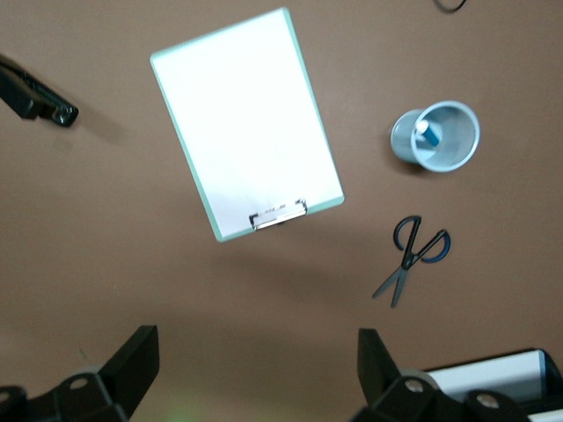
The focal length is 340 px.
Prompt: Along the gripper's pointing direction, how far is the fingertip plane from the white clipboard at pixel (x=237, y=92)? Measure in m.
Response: around 0.388 m

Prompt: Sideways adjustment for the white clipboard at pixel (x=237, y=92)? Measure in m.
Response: 0.056 m to the left

